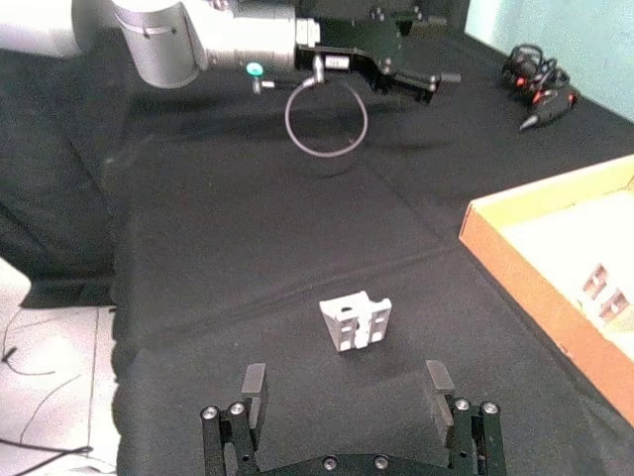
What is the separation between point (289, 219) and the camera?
354 millimetres

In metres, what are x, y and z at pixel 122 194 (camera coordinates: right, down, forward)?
(-0.195, -0.044, 0.391)

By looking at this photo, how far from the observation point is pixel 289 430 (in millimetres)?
228

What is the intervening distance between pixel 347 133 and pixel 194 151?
175mm

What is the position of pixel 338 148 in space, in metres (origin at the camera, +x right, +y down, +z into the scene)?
(0.025, -0.101, 0.436)

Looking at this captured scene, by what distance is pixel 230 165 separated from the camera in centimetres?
41.4

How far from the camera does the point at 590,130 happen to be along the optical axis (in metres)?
0.468

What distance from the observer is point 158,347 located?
0.267 m

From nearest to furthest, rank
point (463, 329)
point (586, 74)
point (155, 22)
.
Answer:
point (463, 329)
point (155, 22)
point (586, 74)

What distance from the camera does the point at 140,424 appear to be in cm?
23.3

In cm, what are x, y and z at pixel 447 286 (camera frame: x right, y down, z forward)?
(10.1, 3.6, 30.1)

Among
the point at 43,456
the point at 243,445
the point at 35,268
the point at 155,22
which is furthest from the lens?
the point at 35,268

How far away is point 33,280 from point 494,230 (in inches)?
53.16

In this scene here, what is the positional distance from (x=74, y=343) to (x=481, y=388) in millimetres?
1163

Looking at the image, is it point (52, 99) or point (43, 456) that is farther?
point (43, 456)

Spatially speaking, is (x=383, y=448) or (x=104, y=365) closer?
(x=383, y=448)

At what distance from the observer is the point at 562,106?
1.566 feet

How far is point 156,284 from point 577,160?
0.446m

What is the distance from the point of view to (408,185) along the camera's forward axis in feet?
1.277

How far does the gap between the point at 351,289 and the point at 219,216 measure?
14.2cm

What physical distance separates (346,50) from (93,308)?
113.1 cm

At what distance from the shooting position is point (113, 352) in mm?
278
